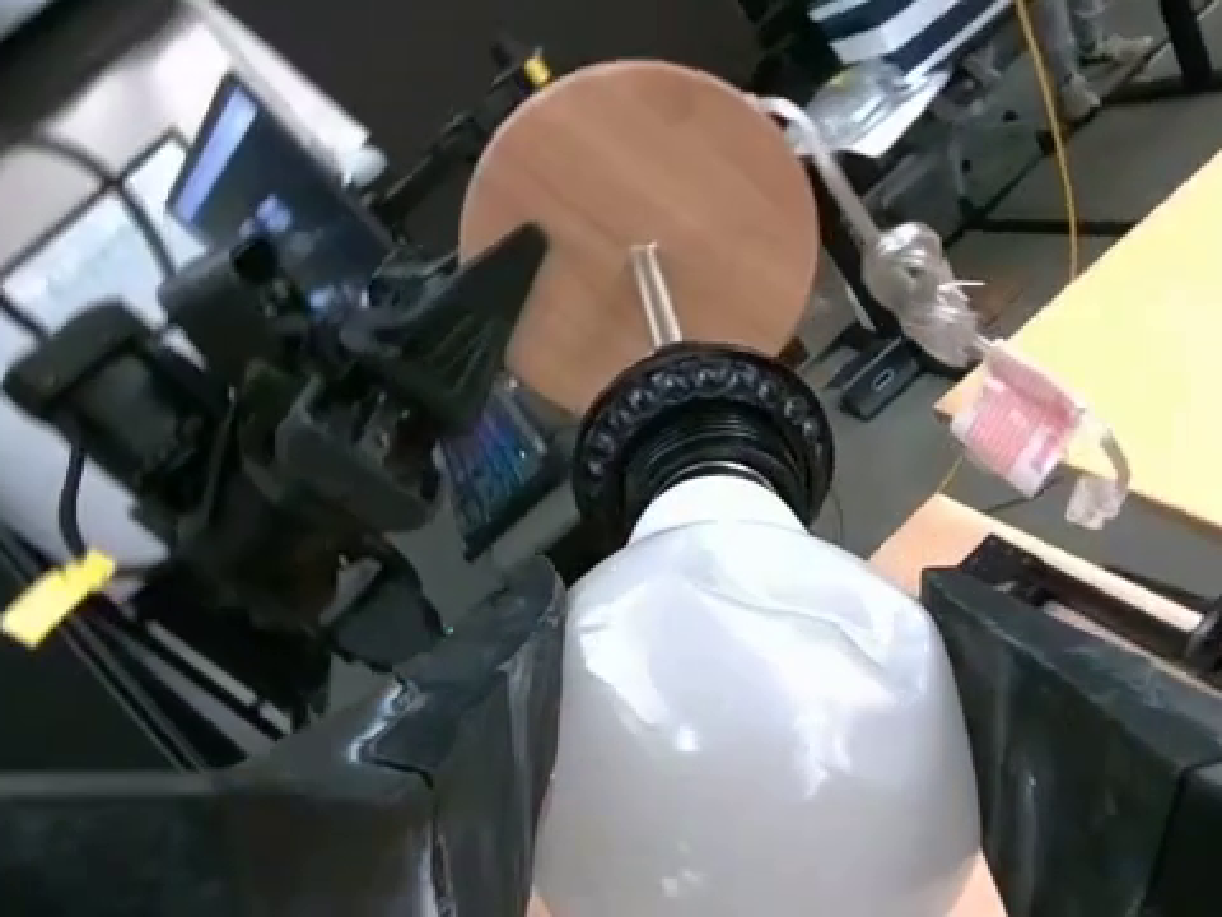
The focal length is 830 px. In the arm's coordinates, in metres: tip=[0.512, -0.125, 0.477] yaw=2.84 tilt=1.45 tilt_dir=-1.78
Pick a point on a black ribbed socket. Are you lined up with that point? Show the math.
Black ribbed socket: pixel (698, 434)
Going straight down, the gripper lands at: (753, 605)
Gap right in the image ~ -0.004 m
Gap up in the image ~ 0.045 m
Image right, in the arm's axes = (cos(yaw), sin(yaw)) = (cos(2.84), sin(2.84)) = (-0.955, 0.297)
Image up, in the arm's axes = (-sin(yaw), cos(yaw)) = (-0.297, -0.955)
Move = gap right * image right + gap up * image up = -0.004 * (-0.955, 0.297) + 0.045 * (-0.297, -0.955) = (-0.010, -0.044) m
New position = tip + move = (0.512, -0.125) + (-0.010, -0.044) = (0.502, -0.169) m
Distance to move = sqrt((-0.010)**2 + (-0.044)**2) = 0.045 m
Lined up (within 0.02 m)? 0.045 >= 0.02, so no
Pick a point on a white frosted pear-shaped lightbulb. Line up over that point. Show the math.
White frosted pear-shaped lightbulb: pixel (747, 701)
Going straight down, the gripper lands at: (753, 605)
Gap right in the image ~ 0.000 m
Gap up in the image ~ -0.019 m
Image right, in the arm's axes = (cos(yaw), sin(yaw)) = (cos(2.84), sin(2.84)) = (-0.955, 0.297)
Image up, in the arm's axes = (-sin(yaw), cos(yaw)) = (-0.297, -0.955)
Move = gap right * image right + gap up * image up = 0.000 * (-0.955, 0.297) + (-0.019) * (-0.297, -0.955) = (0.006, 0.018) m
New position = tip + move = (0.512, -0.125) + (0.006, 0.018) = (0.518, -0.107) m
Distance to move = sqrt(0.006**2 + 0.018**2) = 0.019 m
Lined up before moving (within 0.02 m)? 0.019 < 0.02, so yes
